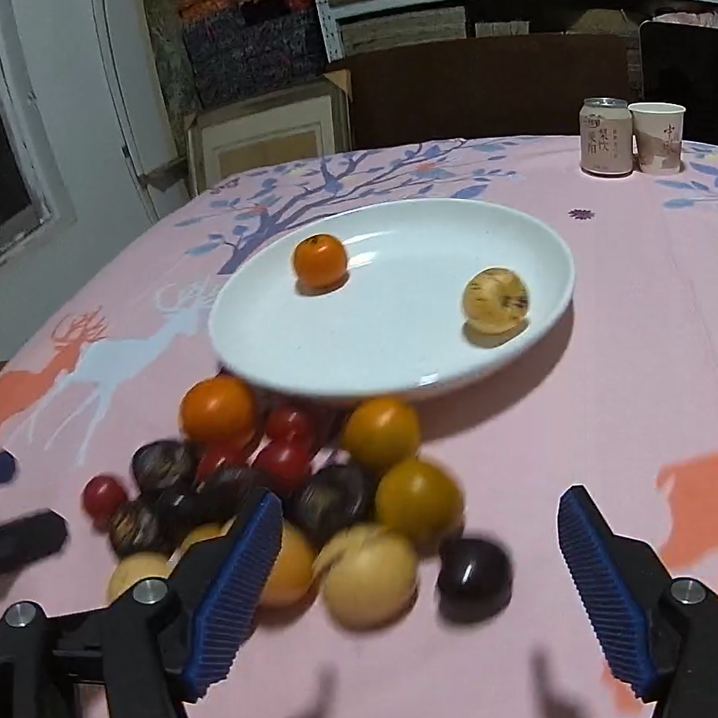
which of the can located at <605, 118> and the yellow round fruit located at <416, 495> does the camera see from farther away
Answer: The can
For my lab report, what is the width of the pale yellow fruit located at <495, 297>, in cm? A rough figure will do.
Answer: 4 cm
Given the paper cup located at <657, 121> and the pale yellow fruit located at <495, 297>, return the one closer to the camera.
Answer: The pale yellow fruit
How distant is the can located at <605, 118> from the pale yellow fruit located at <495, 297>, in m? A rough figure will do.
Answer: 0.36 m
